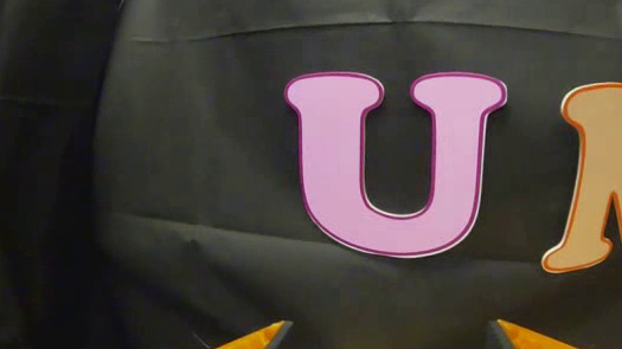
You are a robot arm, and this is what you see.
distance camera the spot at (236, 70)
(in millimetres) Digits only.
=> 591
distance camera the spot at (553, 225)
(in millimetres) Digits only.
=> 436
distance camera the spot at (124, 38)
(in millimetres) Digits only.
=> 631
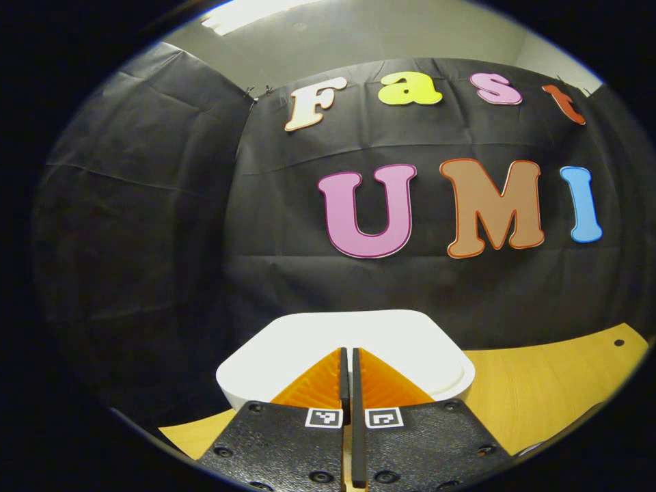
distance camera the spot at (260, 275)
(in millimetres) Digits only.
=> 782
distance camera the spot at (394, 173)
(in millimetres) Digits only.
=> 587
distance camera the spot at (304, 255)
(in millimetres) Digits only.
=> 729
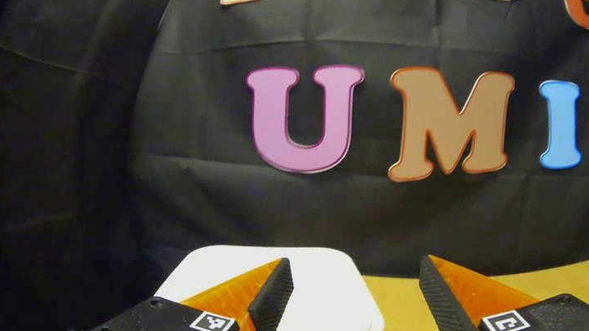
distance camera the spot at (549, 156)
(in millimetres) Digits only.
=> 448
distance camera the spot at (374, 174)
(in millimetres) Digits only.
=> 627
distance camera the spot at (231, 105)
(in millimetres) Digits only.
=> 711
